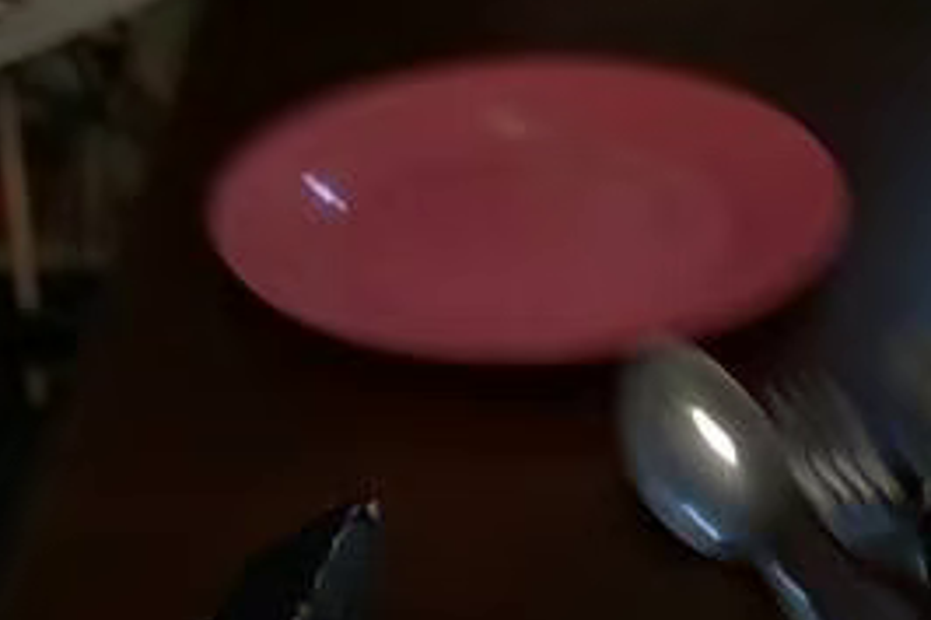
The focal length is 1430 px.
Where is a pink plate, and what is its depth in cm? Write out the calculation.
Position in the image: (512, 208)
Edge pixels: (208, 210), (845, 210)
Size in the image = 845 - 208 = 637 px
Real size: about 20.7 cm
Depth = focal length * real size / size in the image = 1430 * 20.7 / 637 = 46.5 cm
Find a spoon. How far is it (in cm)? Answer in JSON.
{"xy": [708, 467], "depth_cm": 33.6}
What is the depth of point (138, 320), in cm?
44.1
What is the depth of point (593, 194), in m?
0.489
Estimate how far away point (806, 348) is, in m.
0.410
